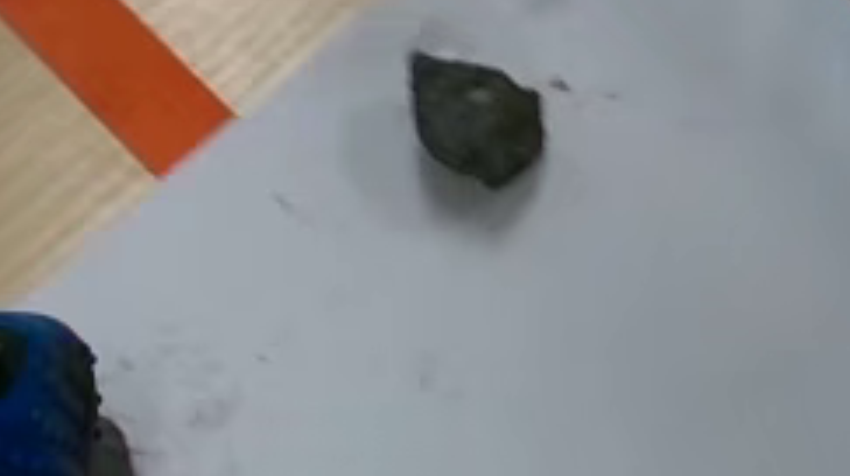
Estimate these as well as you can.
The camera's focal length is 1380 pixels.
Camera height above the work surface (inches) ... 9.5
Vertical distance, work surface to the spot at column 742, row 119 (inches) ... 0.0
